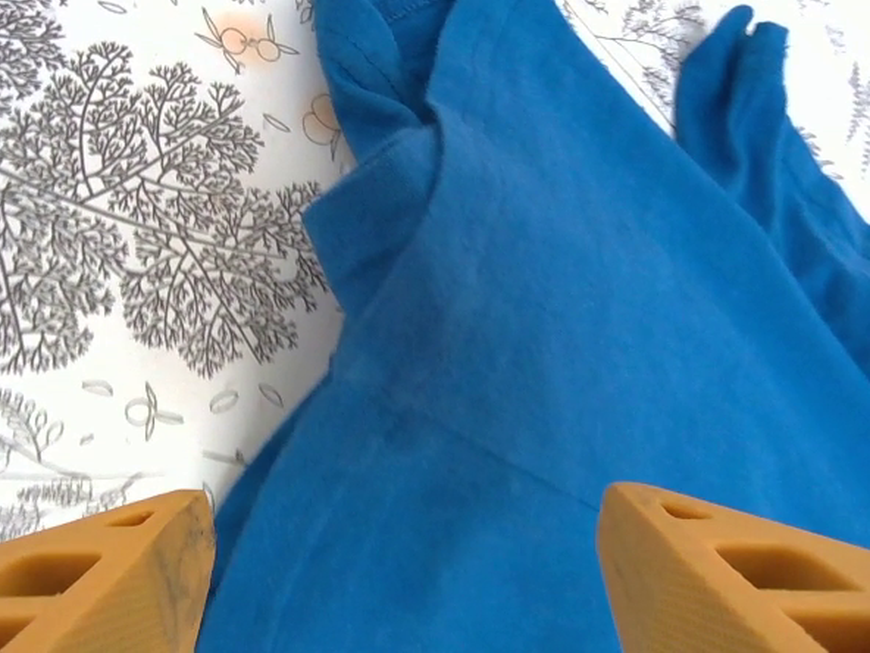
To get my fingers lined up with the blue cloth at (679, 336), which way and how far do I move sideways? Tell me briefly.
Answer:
Looks like 90 mm right.
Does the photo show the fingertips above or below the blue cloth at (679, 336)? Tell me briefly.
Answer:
The fingertips appear below the blue cloth at (679, 336) in the photo.
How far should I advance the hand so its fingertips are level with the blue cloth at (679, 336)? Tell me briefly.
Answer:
Roughly 95 mm.
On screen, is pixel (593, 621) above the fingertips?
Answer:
No.
